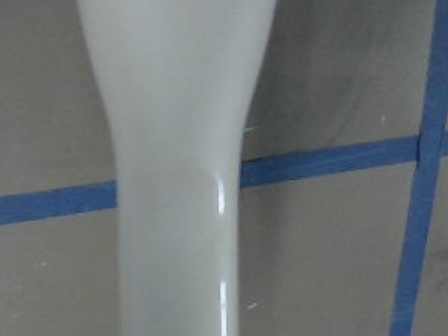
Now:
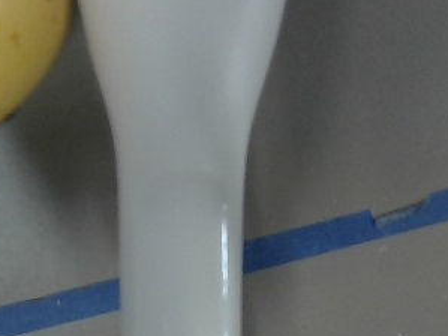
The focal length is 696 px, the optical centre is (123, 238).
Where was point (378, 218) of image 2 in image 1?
out of view
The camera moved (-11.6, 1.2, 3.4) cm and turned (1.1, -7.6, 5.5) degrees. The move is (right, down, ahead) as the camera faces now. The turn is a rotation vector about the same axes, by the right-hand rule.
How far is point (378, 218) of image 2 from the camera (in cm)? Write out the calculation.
In image 1: out of view, so can't triangulate
Depth by eye ≈ 19.0 cm
